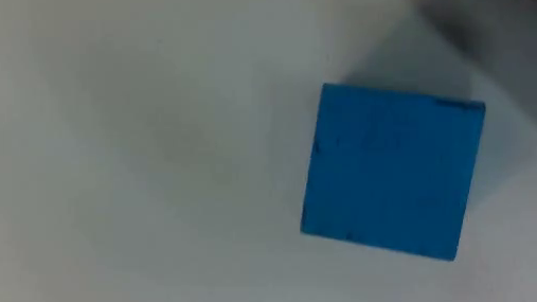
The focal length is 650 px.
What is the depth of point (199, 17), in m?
0.261
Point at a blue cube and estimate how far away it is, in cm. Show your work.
Position in the image: (394, 153)
Edges: (311, 152), (470, 182)
Size in pixels = √((470 - 311)² + (182 - 152)²) = 162 px
Physical size ≈ 4.8 cm
Depth = focal length × physical size / size in pixels = 650 × 4.8 / 162 = 19.3 cm
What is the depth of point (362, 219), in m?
0.206
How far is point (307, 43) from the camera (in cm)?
25.0
